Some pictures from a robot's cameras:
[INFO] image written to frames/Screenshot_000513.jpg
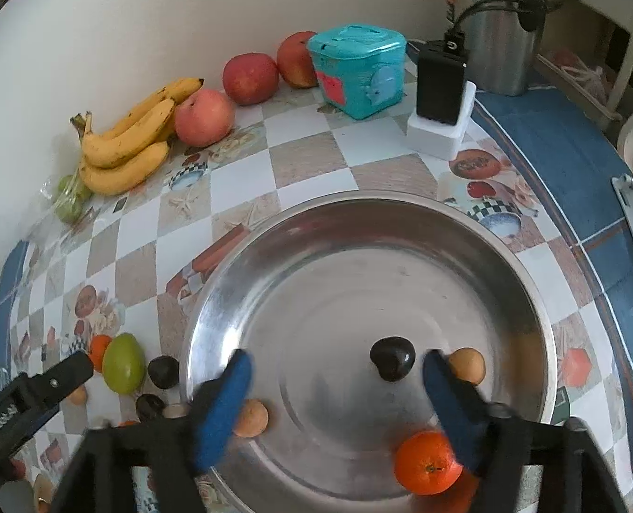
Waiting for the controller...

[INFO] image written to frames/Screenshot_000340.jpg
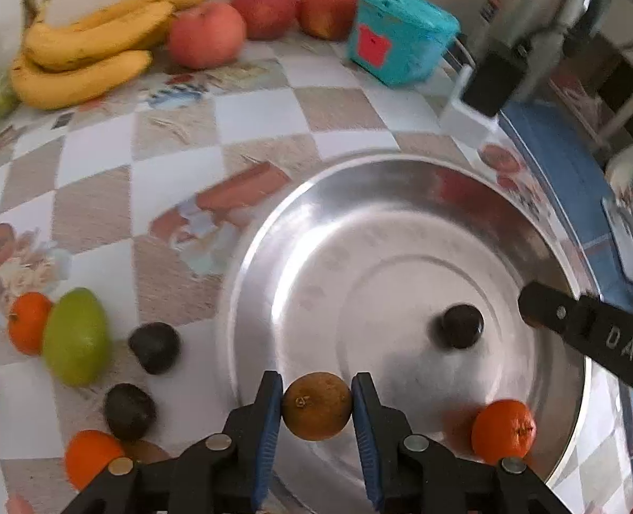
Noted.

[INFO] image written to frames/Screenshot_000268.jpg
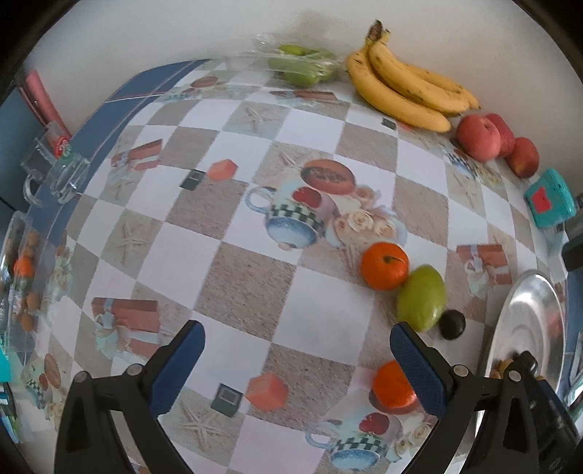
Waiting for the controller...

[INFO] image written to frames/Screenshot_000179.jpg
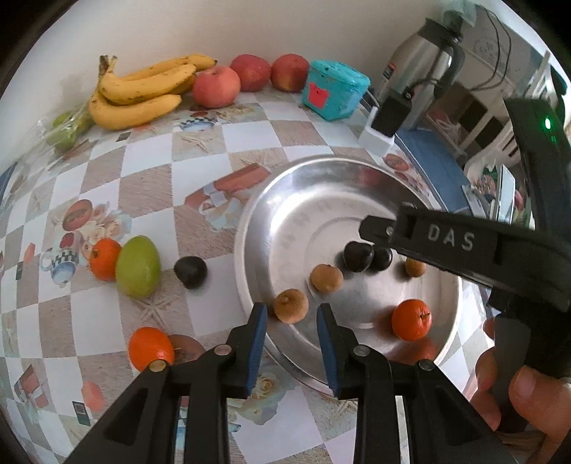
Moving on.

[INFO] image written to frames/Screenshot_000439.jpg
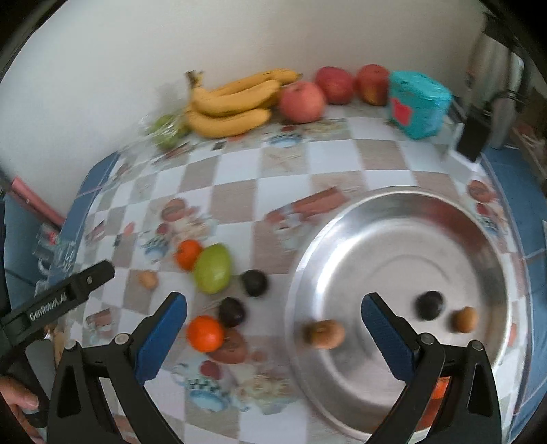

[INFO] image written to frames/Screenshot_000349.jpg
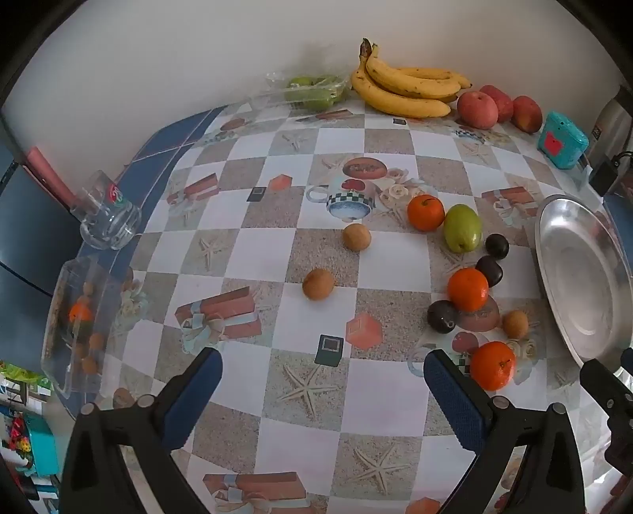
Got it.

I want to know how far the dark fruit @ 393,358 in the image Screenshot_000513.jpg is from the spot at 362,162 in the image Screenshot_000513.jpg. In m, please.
0.173 m
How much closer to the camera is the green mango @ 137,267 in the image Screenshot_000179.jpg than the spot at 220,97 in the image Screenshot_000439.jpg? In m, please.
0.154 m
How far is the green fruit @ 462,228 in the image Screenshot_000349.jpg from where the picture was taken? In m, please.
0.184 m
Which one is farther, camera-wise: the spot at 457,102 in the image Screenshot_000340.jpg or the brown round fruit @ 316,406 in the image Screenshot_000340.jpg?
the spot at 457,102 in the image Screenshot_000340.jpg
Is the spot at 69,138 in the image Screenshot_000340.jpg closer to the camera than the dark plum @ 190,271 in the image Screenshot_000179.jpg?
nope
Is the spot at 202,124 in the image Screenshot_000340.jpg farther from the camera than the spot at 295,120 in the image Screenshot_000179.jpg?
nope
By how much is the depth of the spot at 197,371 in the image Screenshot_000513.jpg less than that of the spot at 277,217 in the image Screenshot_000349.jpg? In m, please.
0.090 m
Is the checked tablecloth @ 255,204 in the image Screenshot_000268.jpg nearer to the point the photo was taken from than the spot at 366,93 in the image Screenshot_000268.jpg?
yep
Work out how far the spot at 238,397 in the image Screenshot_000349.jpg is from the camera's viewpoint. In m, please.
0.184 m
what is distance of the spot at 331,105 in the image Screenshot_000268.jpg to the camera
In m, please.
0.240 m
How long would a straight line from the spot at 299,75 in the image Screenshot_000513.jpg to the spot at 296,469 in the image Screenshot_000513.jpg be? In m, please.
0.396 m
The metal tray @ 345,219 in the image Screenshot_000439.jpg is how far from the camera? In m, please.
0.182 m
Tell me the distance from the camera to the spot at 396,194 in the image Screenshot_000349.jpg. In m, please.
0.247 m
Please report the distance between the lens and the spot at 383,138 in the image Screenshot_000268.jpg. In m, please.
0.220 m
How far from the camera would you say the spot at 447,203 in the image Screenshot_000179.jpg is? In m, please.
0.287 m
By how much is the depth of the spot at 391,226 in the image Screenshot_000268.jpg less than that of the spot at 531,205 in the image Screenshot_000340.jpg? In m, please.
0.063 m
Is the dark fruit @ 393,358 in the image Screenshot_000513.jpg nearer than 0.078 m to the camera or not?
nope
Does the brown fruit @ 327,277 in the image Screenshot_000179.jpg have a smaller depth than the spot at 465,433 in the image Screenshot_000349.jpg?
nope
